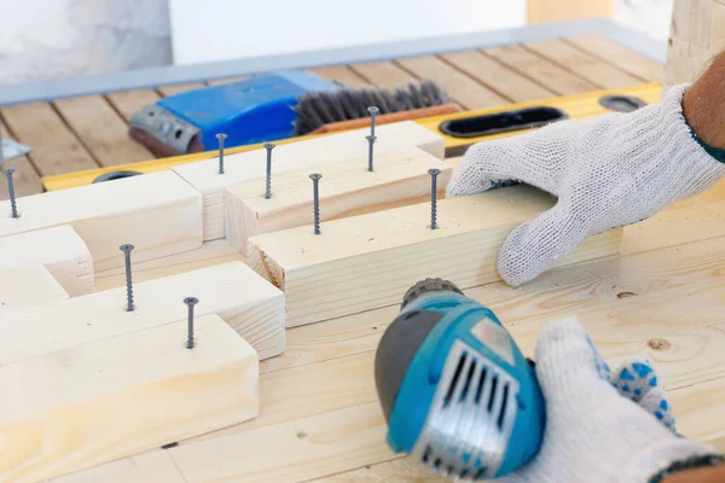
Which of the brush with bristles at (365, 98) and the cordless drill at (457, 385) is the camera farther from? Answer: I'd go with the brush with bristles.
Estimate the true distance between the screw at (128, 281) and the brush with bristles at (365, 98). (in cm) Answer: Somewhere around 81 centimeters.
depth from camera for the screw at (128, 281)
(in cm) Answer: 125 centimeters or so.
Need depth of the wooden plank at (400, 251) from the camera. (in cm) Answer: Close to 138 centimeters.
